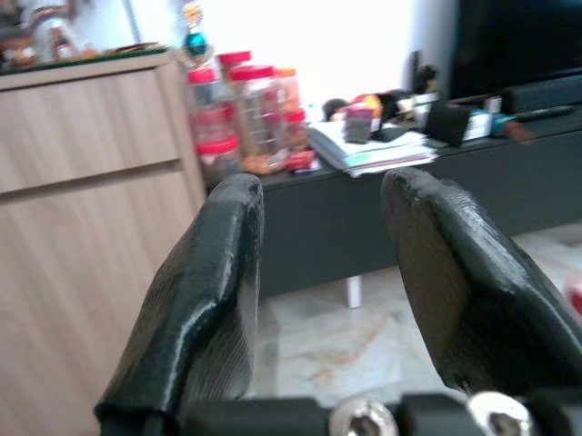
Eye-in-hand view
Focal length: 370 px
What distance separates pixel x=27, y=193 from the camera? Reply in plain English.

In camera coordinates, pixel x=27, y=193 has a depth of 61.6 centimeters.

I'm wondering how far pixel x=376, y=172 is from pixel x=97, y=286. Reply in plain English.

Going straight from pixel x=97, y=286 to pixel x=376, y=172 covers 65.9 centimeters.

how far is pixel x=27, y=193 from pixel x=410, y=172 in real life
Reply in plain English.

The distance separating pixel x=410, y=172 and pixel x=27, y=193 is roughly 70.6 centimeters.

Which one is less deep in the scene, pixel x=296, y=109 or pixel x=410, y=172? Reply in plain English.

Comparing pixel x=296, y=109 with pixel x=410, y=172, the nearer to the camera is pixel x=410, y=172.

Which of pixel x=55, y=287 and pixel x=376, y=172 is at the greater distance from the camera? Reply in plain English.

Comparing pixel x=55, y=287 with pixel x=376, y=172, the object at greater depth is pixel x=376, y=172.

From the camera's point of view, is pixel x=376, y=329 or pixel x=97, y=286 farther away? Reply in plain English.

Of pixel x=97, y=286 and pixel x=376, y=329, the more remote from the camera is pixel x=376, y=329.

